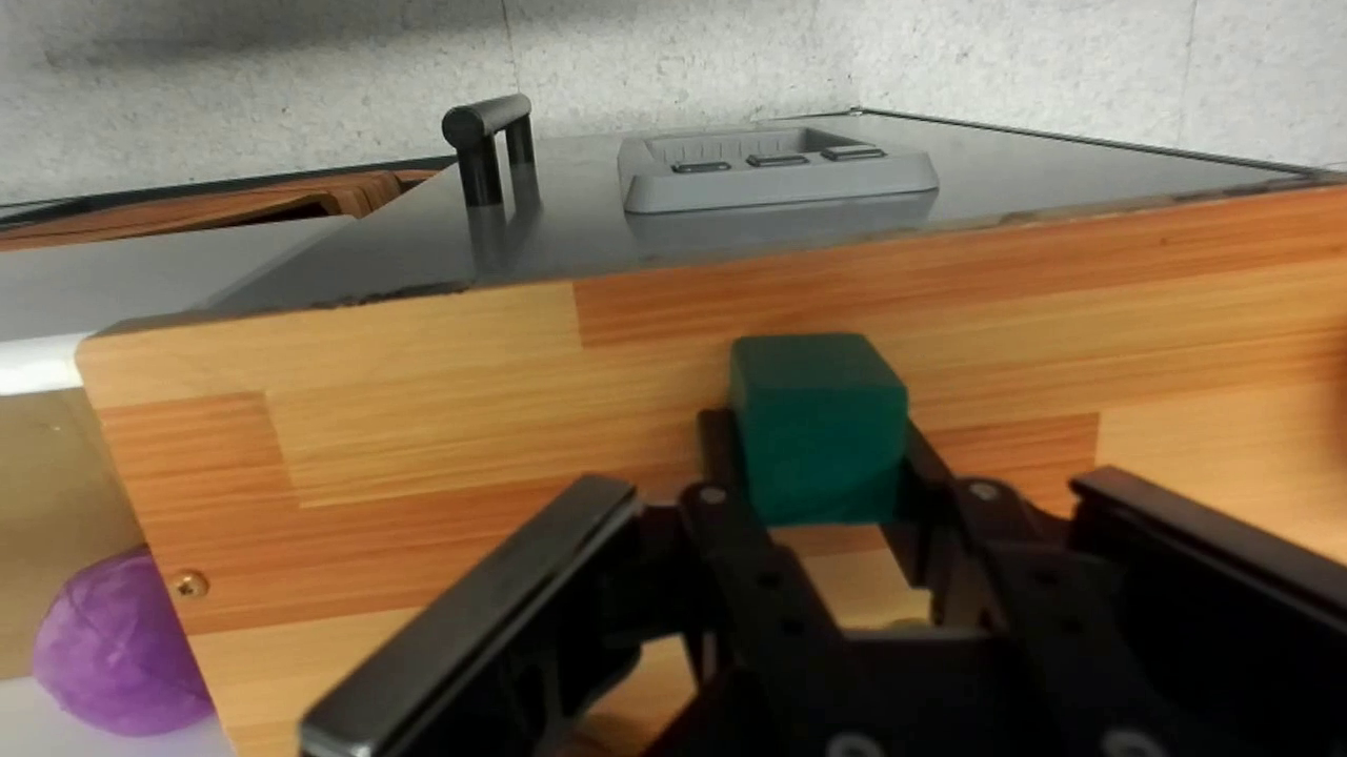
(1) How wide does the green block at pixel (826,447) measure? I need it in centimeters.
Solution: The width of the green block at pixel (826,447) is 3.2 centimeters.
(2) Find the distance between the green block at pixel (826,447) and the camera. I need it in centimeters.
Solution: The distance between the lens and the green block at pixel (826,447) is 14.3 centimeters.
